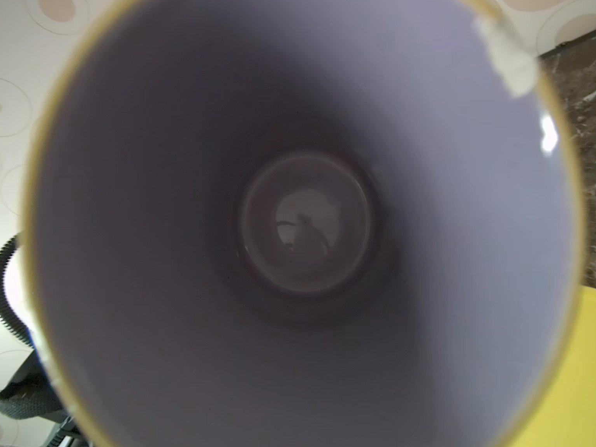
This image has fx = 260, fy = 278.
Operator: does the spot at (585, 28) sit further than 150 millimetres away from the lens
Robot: yep
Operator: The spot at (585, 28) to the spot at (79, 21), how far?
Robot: My estimate is 900 millimetres.
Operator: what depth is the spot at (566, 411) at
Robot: Approximately 225 millimetres.
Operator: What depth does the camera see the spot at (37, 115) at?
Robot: That's 541 millimetres.
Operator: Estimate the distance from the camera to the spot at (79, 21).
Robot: Somewhere near 553 millimetres.
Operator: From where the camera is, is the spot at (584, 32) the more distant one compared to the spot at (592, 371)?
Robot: yep
